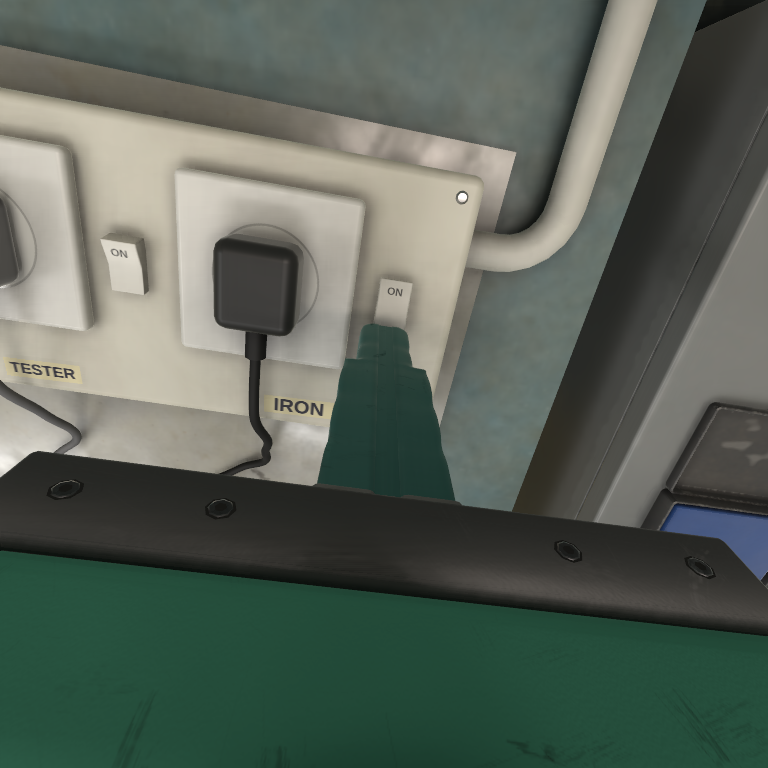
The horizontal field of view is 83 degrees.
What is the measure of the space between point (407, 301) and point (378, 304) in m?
0.014

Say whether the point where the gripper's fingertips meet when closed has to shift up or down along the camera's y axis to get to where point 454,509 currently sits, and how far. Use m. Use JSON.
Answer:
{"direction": "down", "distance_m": 0.039}

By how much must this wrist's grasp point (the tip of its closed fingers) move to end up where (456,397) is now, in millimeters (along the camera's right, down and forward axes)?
(51, 26, 88)

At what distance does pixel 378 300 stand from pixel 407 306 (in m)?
0.015

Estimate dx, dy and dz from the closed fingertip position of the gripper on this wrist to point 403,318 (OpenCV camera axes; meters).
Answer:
(0.011, -0.016, 0.011)

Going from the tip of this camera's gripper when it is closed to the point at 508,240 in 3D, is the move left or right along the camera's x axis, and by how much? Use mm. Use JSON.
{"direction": "right", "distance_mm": 67}

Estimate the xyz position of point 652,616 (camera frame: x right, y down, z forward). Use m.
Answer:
(0.041, 0.035, 0.066)

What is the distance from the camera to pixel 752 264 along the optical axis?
0.810 feet

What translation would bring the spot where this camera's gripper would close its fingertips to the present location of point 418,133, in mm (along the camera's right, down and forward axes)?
(19, -113, 17)

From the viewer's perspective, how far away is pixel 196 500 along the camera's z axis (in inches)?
2.79

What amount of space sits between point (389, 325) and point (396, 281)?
2.2 centimetres

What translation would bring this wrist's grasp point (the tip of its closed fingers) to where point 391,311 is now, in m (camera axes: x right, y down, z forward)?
(0.005, -0.020, 0.010)

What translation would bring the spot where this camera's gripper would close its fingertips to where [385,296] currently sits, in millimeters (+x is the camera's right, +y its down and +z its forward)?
(2, -27, 8)

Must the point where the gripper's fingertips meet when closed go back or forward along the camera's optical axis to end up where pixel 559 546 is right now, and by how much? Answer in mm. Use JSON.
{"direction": "back", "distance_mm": 133}

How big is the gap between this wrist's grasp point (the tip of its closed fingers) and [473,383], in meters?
0.105

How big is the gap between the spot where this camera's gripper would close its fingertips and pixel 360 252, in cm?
4.8

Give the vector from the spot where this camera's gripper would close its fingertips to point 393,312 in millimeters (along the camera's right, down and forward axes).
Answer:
(6, -19, 10)

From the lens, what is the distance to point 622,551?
7.7 cm

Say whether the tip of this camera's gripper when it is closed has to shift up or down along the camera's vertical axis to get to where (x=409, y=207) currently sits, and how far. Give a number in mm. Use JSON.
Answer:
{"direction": "up", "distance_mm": 65}

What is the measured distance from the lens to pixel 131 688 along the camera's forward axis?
4.5cm
